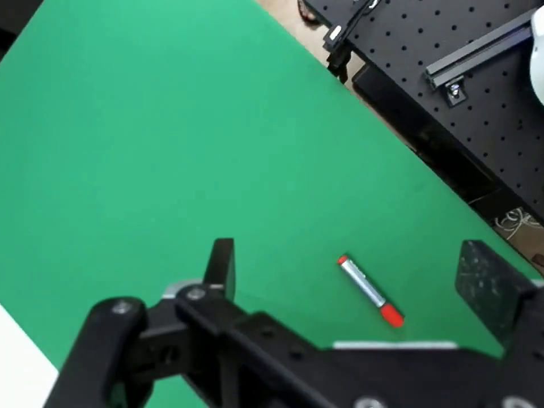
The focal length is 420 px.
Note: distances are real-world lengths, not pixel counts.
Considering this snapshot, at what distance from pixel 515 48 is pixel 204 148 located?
0.451 m

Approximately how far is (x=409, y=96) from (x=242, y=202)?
28.7 cm

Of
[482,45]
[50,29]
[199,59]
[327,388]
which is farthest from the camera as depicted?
[50,29]

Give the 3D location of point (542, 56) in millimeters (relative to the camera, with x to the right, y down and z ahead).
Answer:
(318, -174, 493)

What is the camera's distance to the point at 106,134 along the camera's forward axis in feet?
2.263

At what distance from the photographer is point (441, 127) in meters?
0.576

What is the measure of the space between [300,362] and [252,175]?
564 mm

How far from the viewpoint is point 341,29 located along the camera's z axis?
22.27 inches

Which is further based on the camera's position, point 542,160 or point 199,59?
point 199,59

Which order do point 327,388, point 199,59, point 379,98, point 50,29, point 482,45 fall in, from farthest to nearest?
point 379,98
point 50,29
point 199,59
point 482,45
point 327,388

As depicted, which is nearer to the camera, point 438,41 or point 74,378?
point 74,378

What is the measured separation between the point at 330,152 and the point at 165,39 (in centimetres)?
31.4

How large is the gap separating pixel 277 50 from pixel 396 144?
0.223 m

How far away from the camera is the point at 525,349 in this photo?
87mm

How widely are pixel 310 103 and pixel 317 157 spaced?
8.0 cm

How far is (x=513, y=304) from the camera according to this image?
12.6cm

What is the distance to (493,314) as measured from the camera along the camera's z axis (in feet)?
0.446

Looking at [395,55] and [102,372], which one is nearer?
[102,372]

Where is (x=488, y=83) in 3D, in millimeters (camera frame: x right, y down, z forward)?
(286, -159, 552)

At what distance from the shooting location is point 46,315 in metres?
0.748

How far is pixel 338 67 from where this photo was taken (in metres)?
0.647

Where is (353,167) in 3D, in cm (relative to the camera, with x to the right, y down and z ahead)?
(11.8, -5.3, 60.7)

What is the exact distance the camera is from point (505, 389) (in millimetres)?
73
